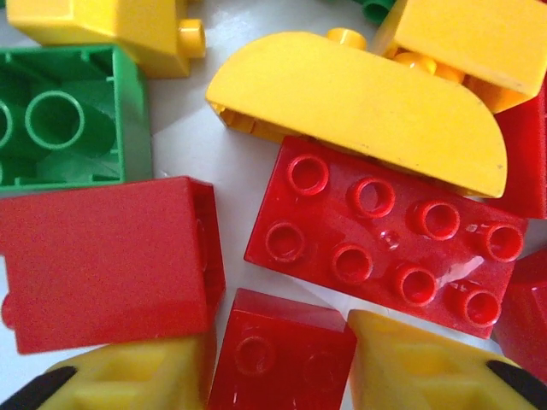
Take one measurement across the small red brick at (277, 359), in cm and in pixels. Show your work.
Real span ≈ 2.9 cm
Endpoints: (221, 347), (347, 376)
Span in the image = √((347 − 221)² + (376 − 347)²) = 129 px
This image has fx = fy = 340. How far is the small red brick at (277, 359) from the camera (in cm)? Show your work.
Distance from the camera = focal length × real span ÷ span in the image = 340 × 2.9 ÷ 129 = 7.6 cm
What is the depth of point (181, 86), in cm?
9.7
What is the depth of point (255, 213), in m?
0.099
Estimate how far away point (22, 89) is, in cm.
8.3
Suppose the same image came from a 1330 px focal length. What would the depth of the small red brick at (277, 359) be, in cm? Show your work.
Distance from the camera = focal length × real span ÷ span in the image = 1330 × 2.9 ÷ 129 = 29.9 cm
